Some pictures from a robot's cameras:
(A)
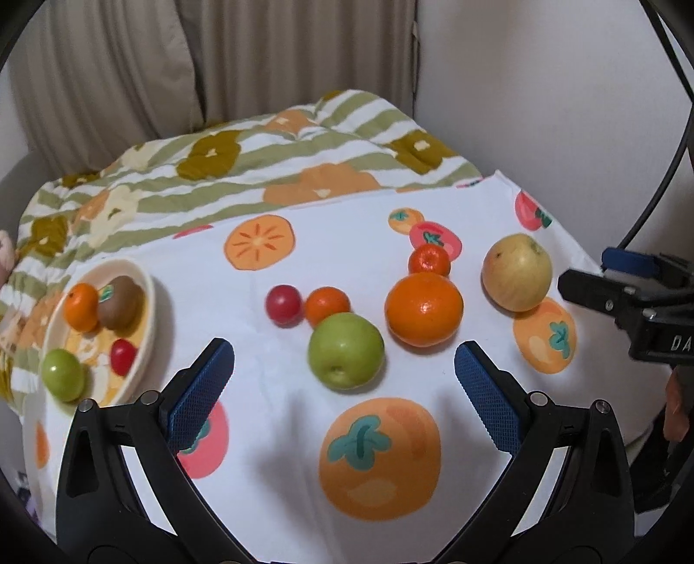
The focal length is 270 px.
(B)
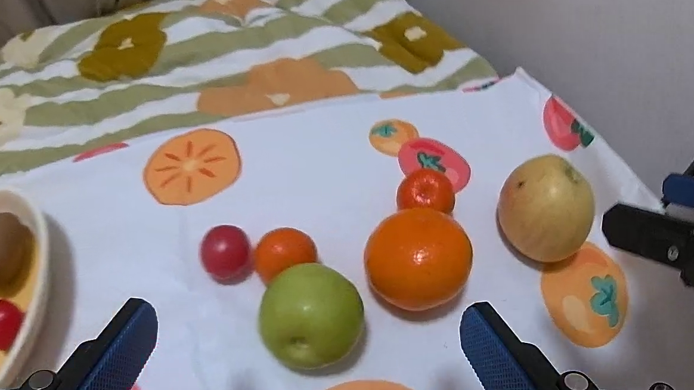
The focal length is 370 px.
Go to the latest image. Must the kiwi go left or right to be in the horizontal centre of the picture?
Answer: Right.
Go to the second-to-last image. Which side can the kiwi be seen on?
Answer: Left.
